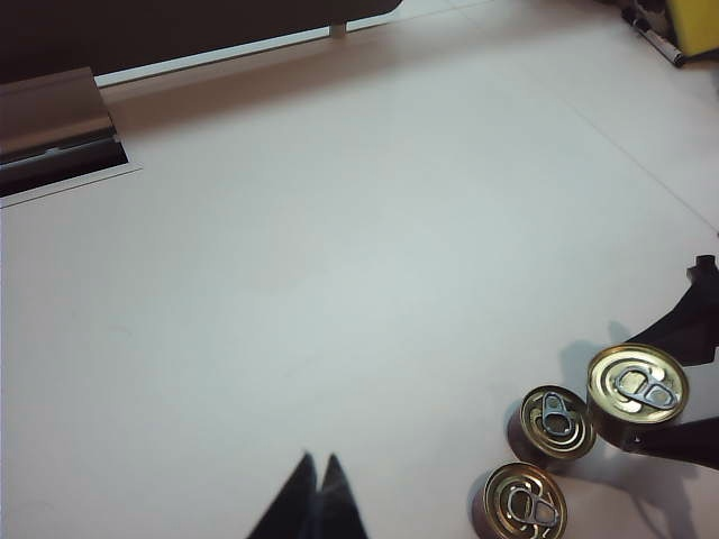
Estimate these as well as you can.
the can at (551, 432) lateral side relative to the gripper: right
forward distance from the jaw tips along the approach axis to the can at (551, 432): 0.194 m
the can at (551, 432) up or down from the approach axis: down
